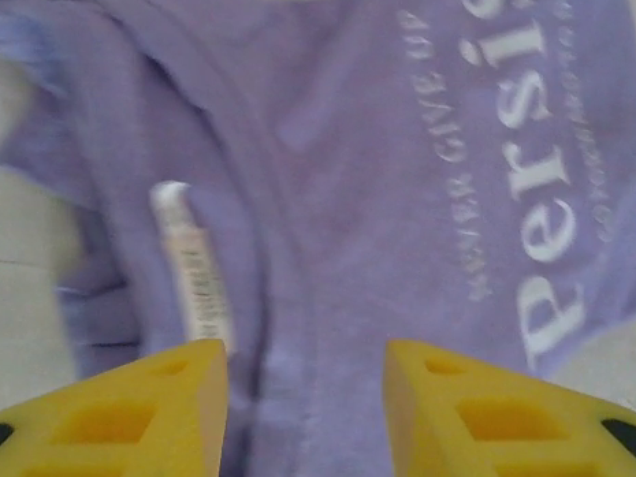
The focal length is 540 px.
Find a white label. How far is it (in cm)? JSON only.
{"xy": [207, 319], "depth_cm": 16.1}
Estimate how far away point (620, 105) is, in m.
0.273
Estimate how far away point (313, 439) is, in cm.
17.2
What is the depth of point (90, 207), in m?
0.177
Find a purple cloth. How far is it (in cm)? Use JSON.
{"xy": [413, 155], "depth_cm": 20.4}
